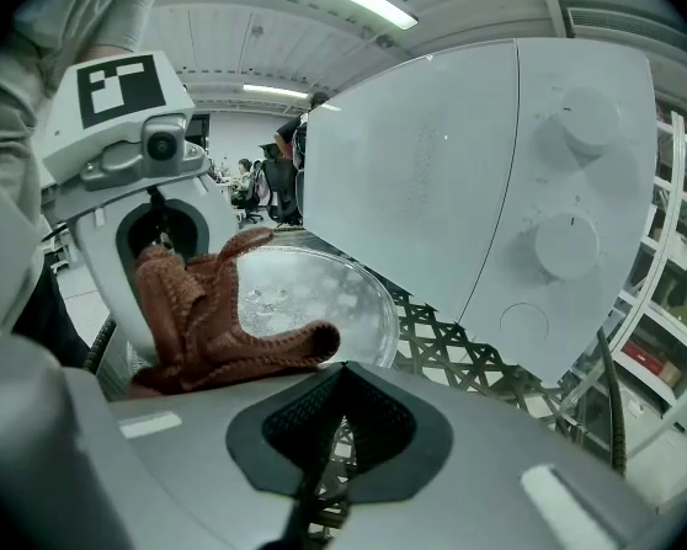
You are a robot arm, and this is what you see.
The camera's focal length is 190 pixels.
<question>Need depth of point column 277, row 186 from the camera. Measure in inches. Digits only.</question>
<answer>73.1</answer>
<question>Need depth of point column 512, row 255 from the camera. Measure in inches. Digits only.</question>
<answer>3.8</answer>
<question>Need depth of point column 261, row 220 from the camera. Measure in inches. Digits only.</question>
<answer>138.5</answer>
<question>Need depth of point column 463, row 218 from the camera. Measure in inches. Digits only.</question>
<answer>4.9</answer>
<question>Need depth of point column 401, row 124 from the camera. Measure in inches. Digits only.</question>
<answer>5.8</answer>
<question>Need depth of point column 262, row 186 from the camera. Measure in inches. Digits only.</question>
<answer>120.5</answer>
